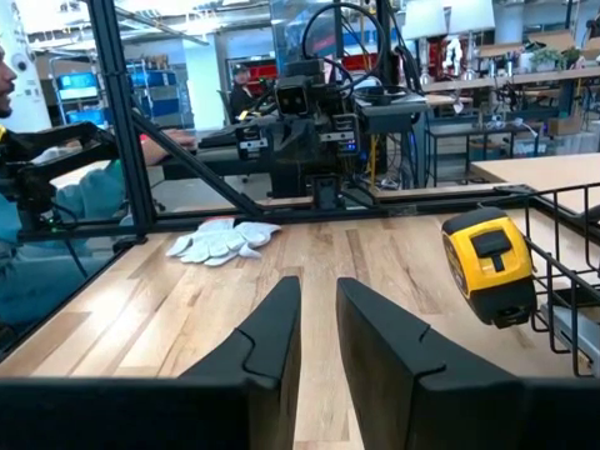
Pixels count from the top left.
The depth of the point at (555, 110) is 270.2 centimetres.
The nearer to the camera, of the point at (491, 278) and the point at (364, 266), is the point at (491, 278).
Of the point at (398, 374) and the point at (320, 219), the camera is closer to the point at (398, 374).
